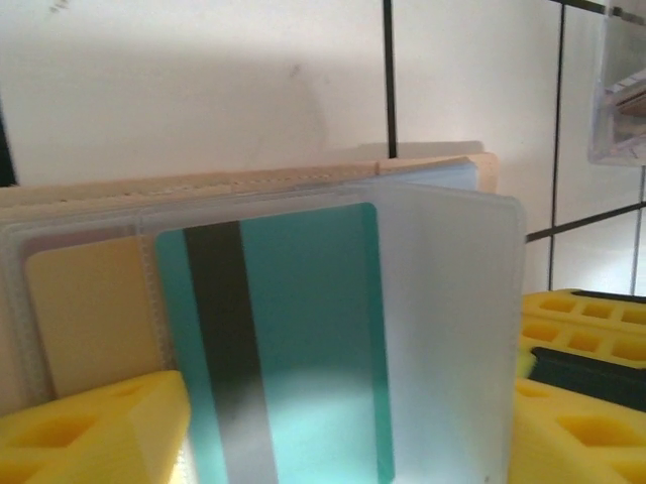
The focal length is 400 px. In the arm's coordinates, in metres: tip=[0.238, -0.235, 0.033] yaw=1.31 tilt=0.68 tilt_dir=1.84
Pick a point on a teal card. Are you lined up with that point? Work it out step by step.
Teal card: at (303, 324)
Spot straight below the gripper: (296, 367)
Gap right in the picture ≈ 0.002 m
Gap up in the picture ≈ 0.012 m
Picture right, in the arm's axes = (cos(yaw), sin(yaw)) = (cos(1.31), sin(1.31)) = (0.258, 0.966)
Picture up, in the arm's axes = (-sin(yaw), cos(yaw)) = (-0.966, 0.258)
Move = gap right × picture right + gap up × picture up = 0.002 × (0.258, 0.966) + 0.012 × (-0.966, 0.258) = (-0.011, 0.005) m
Target = tip + move = (0.238, -0.235) + (-0.011, 0.005) = (0.227, -0.230) m
Length of the move = √((-0.011)² + 0.005²) = 0.012 m
Lined up (within 0.02 m)? 0.012 < 0.02, so yes
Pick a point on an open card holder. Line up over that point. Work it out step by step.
Open card holder: at (101, 191)
Spot straight below the gripper: (296, 367)
Gap right in the picture ≈ -0.041 m
Gap up in the picture ≈ 0.047 m
Picture right, in the arm's axes = (cos(yaw), sin(yaw)) = (cos(1.31), sin(1.31)) = (0.258, 0.966)
Picture up, in the arm's axes = (-sin(yaw), cos(yaw)) = (-0.966, 0.258)
Move = gap right × picture right + gap up × picture up = -0.041 × (0.258, 0.966) + 0.047 × (-0.966, 0.258) = (-0.056, -0.027) m
Target = tip + move = (0.238, -0.235) + (-0.056, -0.027) = (0.182, -0.262) m
Length of the move = √((-0.056)² + (-0.027)²) = 0.062 m
Already lined up (within 0.02 m)? 0.062 ≥ 0.02, so no
